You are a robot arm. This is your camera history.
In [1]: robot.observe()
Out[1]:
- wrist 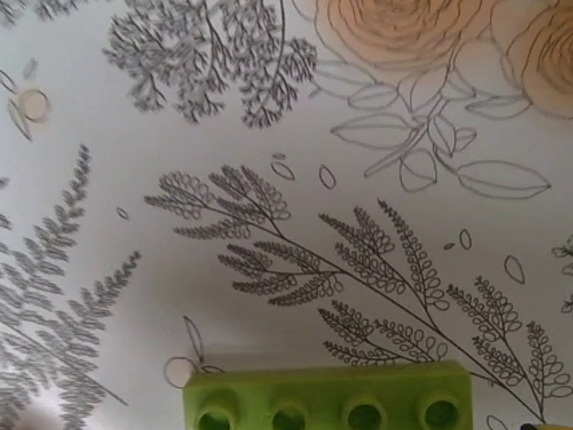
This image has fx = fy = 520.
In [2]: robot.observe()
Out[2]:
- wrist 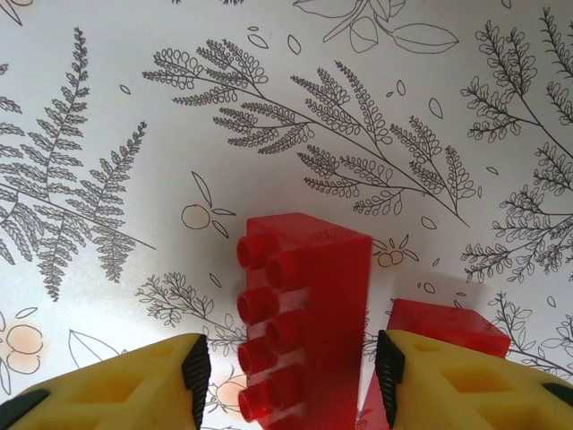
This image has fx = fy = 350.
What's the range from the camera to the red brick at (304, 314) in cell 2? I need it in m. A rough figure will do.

Roughly 0.08 m from the viewpoint.

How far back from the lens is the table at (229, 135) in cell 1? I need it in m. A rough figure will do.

Around 0.12 m.

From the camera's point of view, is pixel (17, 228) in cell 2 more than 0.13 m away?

no

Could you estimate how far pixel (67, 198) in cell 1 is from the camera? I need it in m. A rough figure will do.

0.12 m or so.

